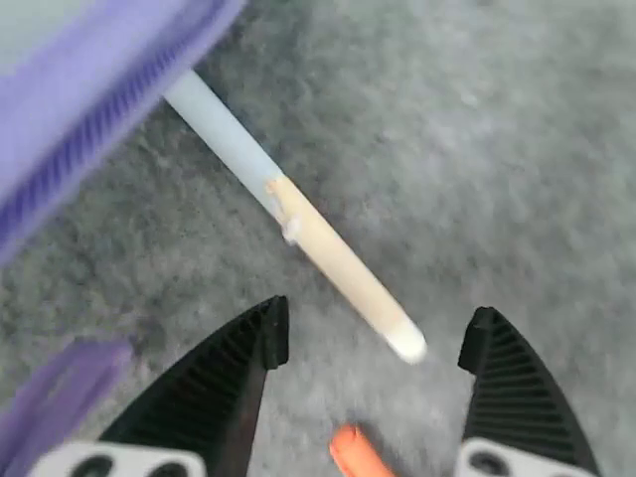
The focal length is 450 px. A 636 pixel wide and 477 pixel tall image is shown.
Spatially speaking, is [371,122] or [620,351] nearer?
[371,122]

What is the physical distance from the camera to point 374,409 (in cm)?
17.9

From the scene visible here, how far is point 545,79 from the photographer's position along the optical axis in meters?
0.156

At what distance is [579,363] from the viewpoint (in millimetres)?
182

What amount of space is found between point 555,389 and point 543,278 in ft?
0.296

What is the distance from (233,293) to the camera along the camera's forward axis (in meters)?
0.163

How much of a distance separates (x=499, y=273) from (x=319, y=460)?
10.4 centimetres

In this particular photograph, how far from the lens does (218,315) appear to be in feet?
0.541

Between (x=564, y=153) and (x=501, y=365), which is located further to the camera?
(x=564, y=153)

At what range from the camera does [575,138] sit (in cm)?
16.1

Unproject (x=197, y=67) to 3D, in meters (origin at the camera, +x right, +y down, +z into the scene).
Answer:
(-0.042, -0.056, 0.146)

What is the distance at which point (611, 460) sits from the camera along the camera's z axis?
194 millimetres

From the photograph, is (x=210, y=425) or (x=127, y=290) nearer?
(x=210, y=425)

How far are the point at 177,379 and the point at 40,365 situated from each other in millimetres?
104

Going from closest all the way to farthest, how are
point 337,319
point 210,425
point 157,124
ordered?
point 210,425 → point 157,124 → point 337,319

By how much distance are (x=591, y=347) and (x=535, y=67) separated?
111 millimetres

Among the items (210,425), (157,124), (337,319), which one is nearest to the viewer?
(210,425)

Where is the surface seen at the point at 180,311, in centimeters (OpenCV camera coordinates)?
(-5.4, 2.6, 16.3)

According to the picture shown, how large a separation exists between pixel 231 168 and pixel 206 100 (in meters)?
0.021

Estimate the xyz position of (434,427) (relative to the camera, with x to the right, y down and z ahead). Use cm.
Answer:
(4.3, 7.7, 18.3)

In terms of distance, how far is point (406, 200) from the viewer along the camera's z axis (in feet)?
0.528

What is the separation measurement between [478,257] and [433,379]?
5.2cm

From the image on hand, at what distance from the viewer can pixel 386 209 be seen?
161 mm
